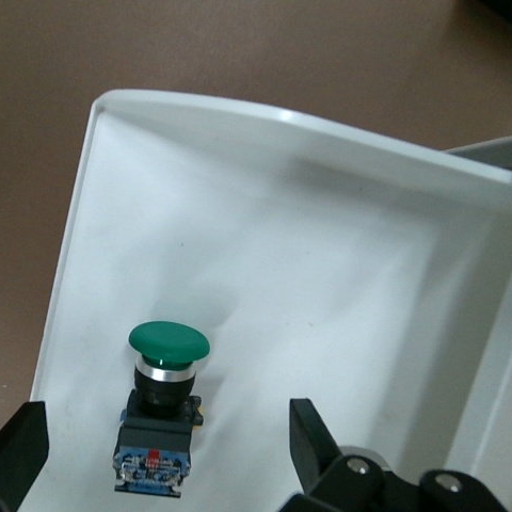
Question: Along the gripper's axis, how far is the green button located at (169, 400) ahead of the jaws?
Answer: Roughly 2.4 cm.

